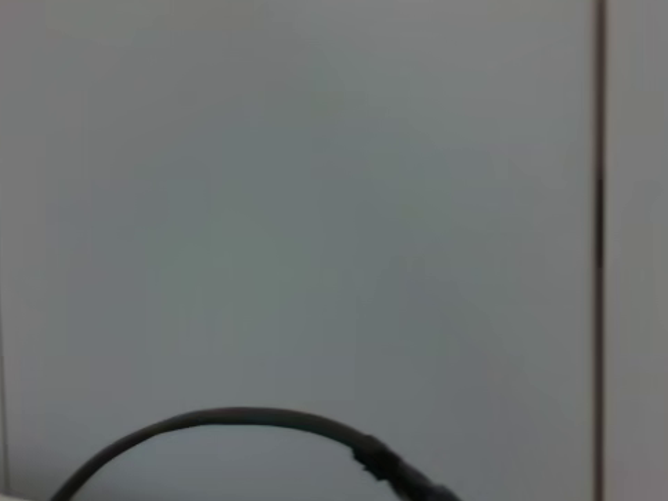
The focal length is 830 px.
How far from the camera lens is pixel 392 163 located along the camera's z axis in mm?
435

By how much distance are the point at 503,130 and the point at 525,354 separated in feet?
0.362

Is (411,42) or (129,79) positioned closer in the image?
(411,42)

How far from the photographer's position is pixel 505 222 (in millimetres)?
412

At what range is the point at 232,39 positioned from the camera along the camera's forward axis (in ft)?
1.539

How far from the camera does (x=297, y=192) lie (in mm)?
460

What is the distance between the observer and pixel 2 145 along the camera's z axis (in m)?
0.549

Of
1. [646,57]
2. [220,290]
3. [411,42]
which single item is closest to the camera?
[646,57]

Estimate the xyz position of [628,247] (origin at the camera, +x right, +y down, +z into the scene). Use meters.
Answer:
(0.135, -0.001, 0.389)

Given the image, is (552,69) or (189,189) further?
(189,189)

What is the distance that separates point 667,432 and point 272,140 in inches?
9.76

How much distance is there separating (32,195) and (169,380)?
0.153 m

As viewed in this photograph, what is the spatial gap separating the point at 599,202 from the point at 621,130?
34mm

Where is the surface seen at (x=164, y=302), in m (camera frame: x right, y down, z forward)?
(-0.103, 0.032, 0.508)

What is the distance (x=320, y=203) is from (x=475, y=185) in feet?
0.284

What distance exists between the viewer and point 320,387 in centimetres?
46.6

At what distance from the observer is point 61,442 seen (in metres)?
0.554

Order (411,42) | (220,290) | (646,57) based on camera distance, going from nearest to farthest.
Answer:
(646,57)
(411,42)
(220,290)

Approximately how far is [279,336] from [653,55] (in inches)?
9.46

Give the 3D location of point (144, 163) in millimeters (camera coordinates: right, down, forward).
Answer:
(-115, -53, 504)

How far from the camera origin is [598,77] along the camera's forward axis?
0.387 m

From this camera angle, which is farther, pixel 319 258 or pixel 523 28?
pixel 319 258

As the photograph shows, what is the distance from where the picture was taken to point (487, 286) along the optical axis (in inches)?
16.51
